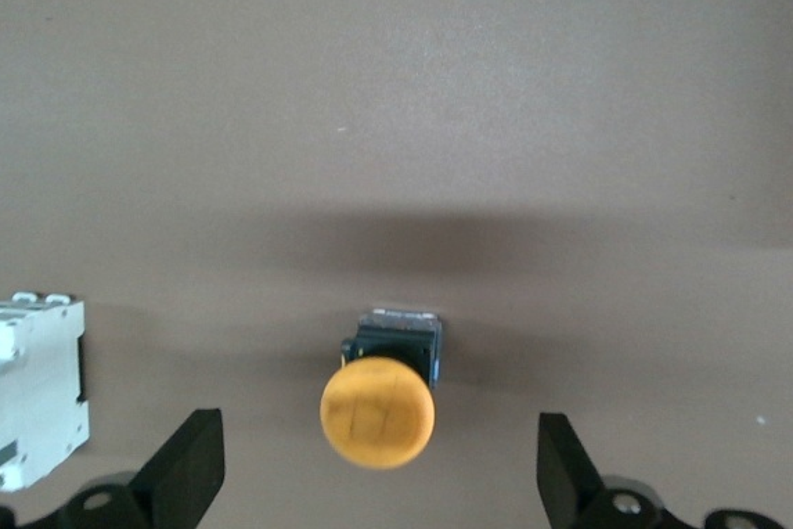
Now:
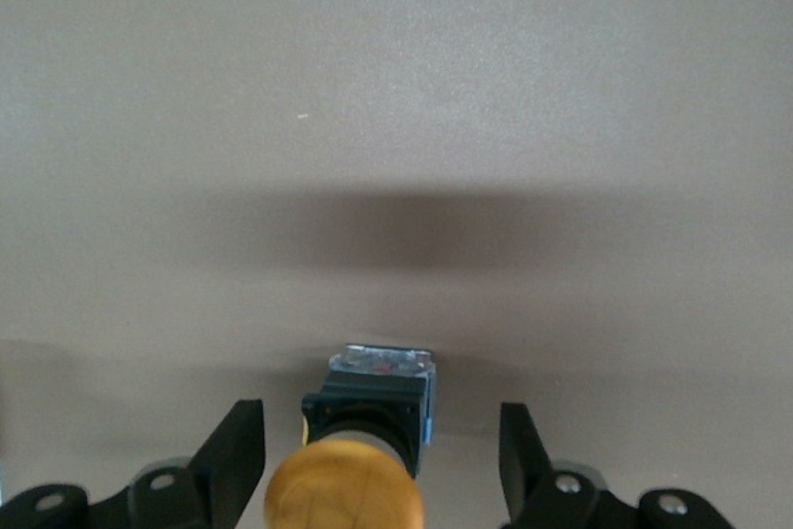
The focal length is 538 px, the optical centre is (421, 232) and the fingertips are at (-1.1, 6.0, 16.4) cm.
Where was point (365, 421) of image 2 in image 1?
[390, 352]
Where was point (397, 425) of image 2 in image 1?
[414, 359]
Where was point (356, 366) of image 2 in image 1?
[380, 323]
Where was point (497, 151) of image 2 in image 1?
[491, 158]
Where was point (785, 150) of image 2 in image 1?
[712, 160]
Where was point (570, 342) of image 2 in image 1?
[548, 311]
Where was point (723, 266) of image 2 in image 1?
[667, 250]
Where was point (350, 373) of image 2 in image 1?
[376, 327]
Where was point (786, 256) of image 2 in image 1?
[716, 242]
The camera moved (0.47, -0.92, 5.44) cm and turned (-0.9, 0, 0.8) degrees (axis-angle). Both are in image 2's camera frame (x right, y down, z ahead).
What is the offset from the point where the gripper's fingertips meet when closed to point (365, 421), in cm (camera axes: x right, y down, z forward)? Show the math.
Match in image 1: (390, 352)
Lens distortion: small
Corrected for the turn = (390, 352) rotated by (0.9, 0, -0.8) degrees = (392, 344)
Shift in y = 344 - 421 = -77 px
Pixels from centre = 344 - 232 = 112 px
Depth = (focal length · move down - pixels from centre · move ahead) / shift = (538 · (-0.92) - 112 · 5.44) / (-77) = (-494.96 - 609.28) / (-77) = -1104.24 / (-77) = 14.3 cm
Right of the camera = (x - centre x) · depth / focal length = (365 - 421) · 14.3 / 538 = -1.5 cm
Down from the camera = (y - centre y) · depth / focal length = (421 - 232) · 14.3 / 538 = 5.0 cm
From the fingertips = (right, down, depth) - fingertips = (-1.5, 5.0, 14.3) - (-1.1, 6.0, 16.4) = (-0.4, -1.0, -2.1) cm
If I closed now, would that point be between the fingertips? maybe
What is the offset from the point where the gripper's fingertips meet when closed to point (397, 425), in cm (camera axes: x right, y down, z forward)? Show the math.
Match in image 1: (414, 359)
Lens distortion: small
Corrected for the turn = (414, 359) rotated by (0.9, 0, -0.8) degrees = (416, 350)
Shift in y = 350 - 425 = -75 px
Pixels from centre = 350 - 232 = 118 px
Depth = (focal length · move down - pixels from centre · move ahead) / shift = (538 · (-0.92) - 118 · 5.44) / (-75) = (-494.96 - 641.92) / (-75) = -1136.88 / (-75) = 15.2 cm
Right of the camera = (x - centre x) · depth / focal length = (397 - 421) · 15.2 / 538 = -0.7 cm
Down from the camera = (y - centre y) · depth / focal length = (425 - 232) · 15.2 / 538 = 5.5 cm
From the fingertips = (right, down, depth) - fingertips = (-0.7, 5.5, 15.2) - (-1.1, 6.0, 16.4) = (0.4, -0.5, -1.2) cm
If I closed now, would that point be between the fingertips? yes
